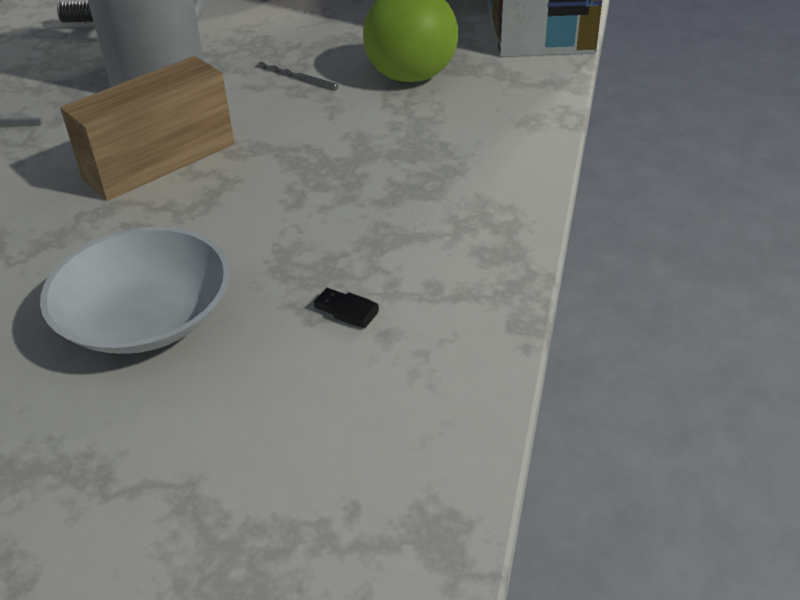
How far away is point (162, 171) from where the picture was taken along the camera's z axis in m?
0.54

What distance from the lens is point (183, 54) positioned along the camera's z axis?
0.59 meters

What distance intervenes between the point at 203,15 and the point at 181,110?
0.707 feet

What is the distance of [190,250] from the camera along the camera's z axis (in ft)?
1.50

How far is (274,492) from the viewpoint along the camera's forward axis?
36.3 centimetres

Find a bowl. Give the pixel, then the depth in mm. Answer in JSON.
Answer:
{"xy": [135, 289], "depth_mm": 453}

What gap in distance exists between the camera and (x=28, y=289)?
46.2 centimetres

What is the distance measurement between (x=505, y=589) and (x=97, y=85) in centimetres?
45.7

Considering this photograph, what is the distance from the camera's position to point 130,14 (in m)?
0.56

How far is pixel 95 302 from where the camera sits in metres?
0.45

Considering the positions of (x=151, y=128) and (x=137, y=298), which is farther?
(x=151, y=128)

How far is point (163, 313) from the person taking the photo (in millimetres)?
439

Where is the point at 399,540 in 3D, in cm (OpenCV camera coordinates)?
(0.0, 9.1, 34.4)

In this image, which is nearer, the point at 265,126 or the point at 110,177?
the point at 110,177

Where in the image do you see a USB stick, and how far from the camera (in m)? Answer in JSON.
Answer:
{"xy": [347, 307], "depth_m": 0.434}

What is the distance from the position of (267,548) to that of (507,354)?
0.466ft

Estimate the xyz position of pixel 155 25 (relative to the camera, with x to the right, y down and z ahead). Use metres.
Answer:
(-0.154, -0.173, 0.572)

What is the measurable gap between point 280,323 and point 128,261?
8.9 centimetres

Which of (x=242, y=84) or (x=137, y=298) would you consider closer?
(x=137, y=298)
